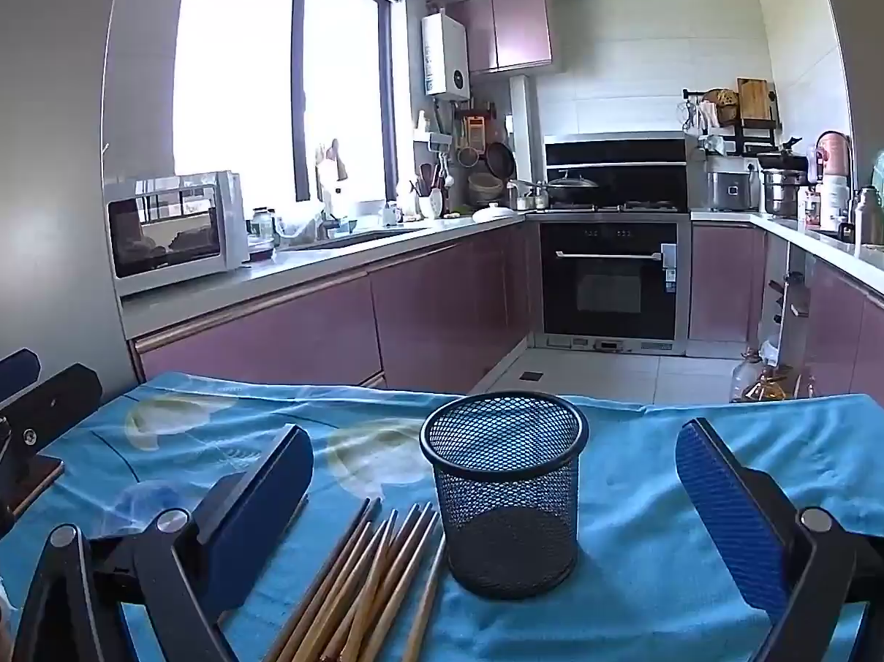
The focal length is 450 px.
Prompt: Between saying the blue flowered cloth at (x=633, y=653) is on the photo's right and saying it is on the photo's left, which is accurate, the second or the first?
Response: the first

Prompt: Which side of centre, right or left, is the only one the part of the microwave at (x=170, y=228) is absent from?
Response: right

Prompt: As a diptych made by cutting this image in two, which panel omits the part of the microwave at (x=170, y=228), right or left?
Response: right

